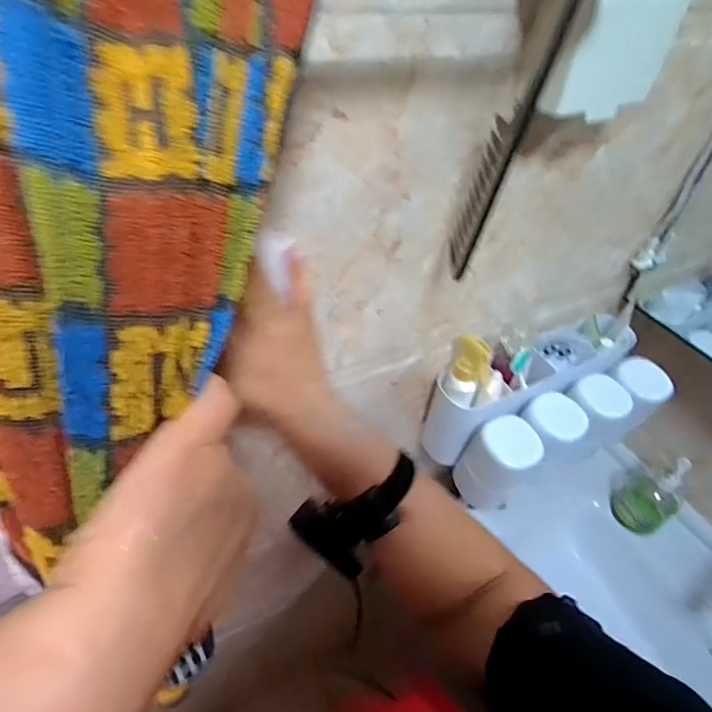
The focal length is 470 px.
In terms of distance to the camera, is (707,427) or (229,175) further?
(707,427)

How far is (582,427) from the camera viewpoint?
527 millimetres

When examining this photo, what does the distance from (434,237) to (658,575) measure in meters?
0.634

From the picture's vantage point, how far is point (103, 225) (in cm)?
17.3

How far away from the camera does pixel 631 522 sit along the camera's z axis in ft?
2.377

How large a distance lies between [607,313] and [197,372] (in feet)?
2.004

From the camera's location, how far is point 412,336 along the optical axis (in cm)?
49.6

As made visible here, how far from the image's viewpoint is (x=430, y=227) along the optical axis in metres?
0.408

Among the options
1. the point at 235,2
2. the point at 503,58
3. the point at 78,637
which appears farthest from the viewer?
the point at 503,58

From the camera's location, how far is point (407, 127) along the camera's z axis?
0.333 metres

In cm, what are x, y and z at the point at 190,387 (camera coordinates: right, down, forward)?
(-7.3, 1.4, 20.7)

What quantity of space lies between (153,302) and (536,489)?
774 millimetres

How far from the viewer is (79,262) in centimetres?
16.8

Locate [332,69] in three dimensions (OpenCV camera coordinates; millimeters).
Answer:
(-14, -173, 285)

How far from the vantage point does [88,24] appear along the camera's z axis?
0.158 meters

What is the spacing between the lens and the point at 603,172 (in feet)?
1.533

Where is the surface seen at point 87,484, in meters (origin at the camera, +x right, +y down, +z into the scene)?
(-0.107, 0.051, 0.187)

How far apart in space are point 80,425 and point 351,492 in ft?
0.803

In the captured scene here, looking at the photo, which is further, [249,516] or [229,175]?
[249,516]

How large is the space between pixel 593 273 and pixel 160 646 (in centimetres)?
57.9

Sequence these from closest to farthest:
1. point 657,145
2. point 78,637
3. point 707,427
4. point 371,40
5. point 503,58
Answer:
point 78,637, point 371,40, point 503,58, point 657,145, point 707,427
